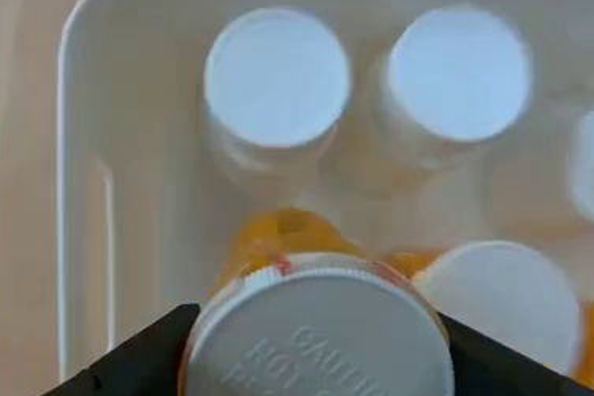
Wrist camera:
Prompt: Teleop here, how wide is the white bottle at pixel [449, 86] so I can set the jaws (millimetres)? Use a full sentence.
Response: Measured across, the white bottle at pixel [449, 86] comes to 35 mm.

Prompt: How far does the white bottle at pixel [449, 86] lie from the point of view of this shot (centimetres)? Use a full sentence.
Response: The camera sees the white bottle at pixel [449, 86] at a depth of 13.3 cm.

